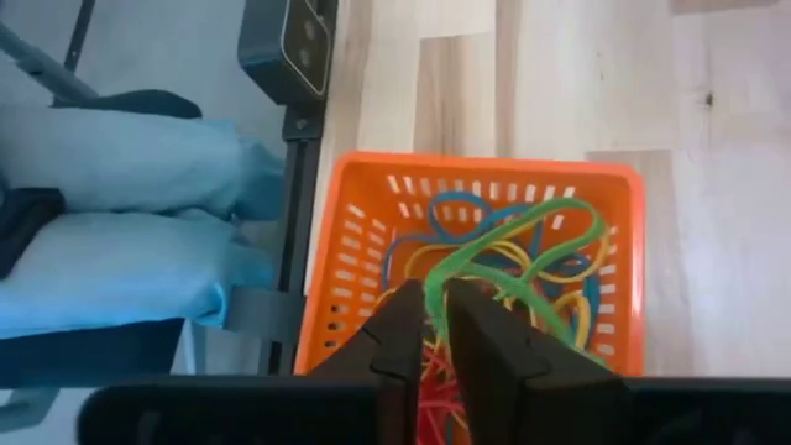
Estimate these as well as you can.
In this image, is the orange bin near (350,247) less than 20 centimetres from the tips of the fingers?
yes

